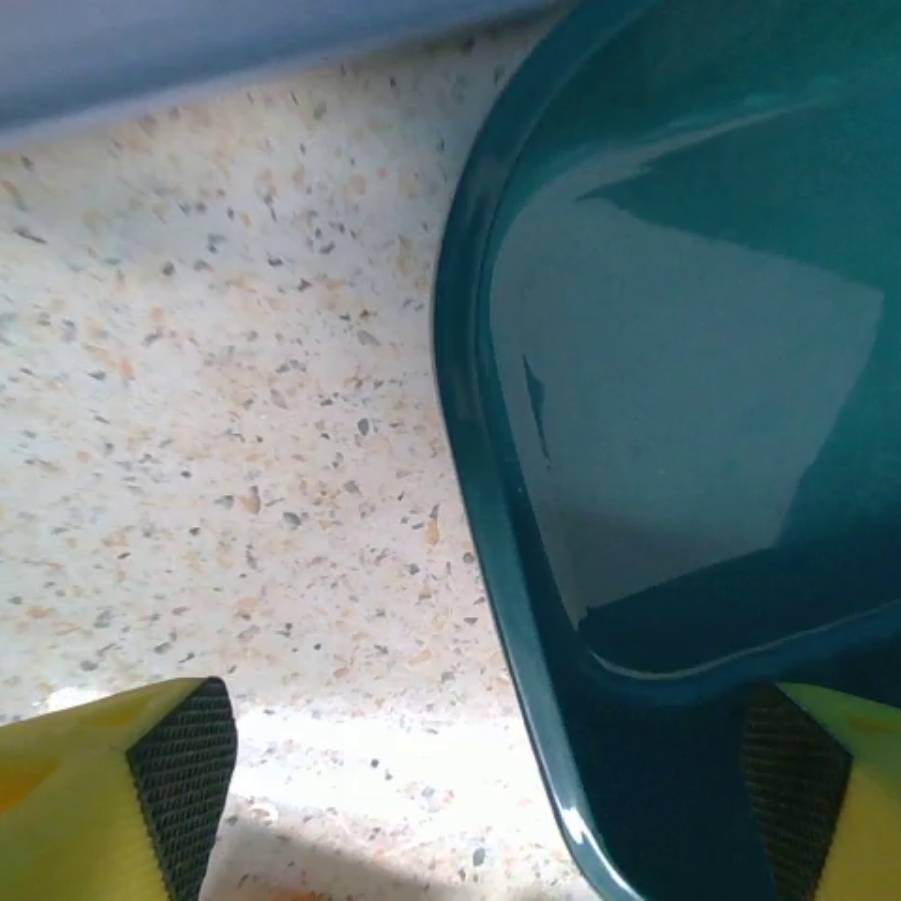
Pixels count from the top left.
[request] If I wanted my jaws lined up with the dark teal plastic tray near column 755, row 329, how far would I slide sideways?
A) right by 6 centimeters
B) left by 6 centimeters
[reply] A
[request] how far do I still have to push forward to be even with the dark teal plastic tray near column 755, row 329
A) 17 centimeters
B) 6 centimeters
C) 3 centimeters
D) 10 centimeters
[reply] D
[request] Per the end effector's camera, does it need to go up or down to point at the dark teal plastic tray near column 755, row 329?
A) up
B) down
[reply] A
